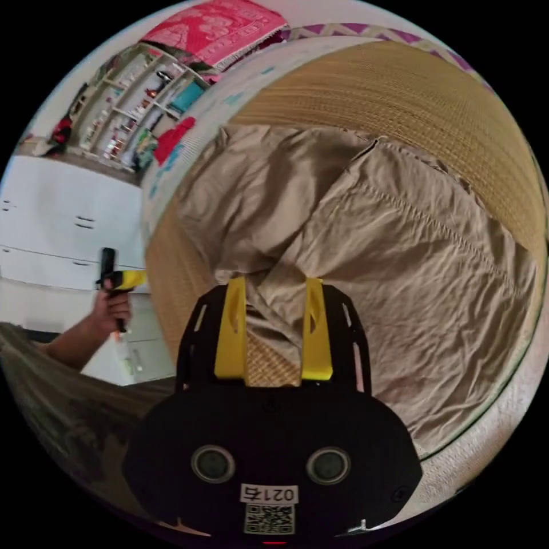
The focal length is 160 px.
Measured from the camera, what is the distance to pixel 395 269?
0.584 feet

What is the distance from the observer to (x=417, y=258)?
164 mm
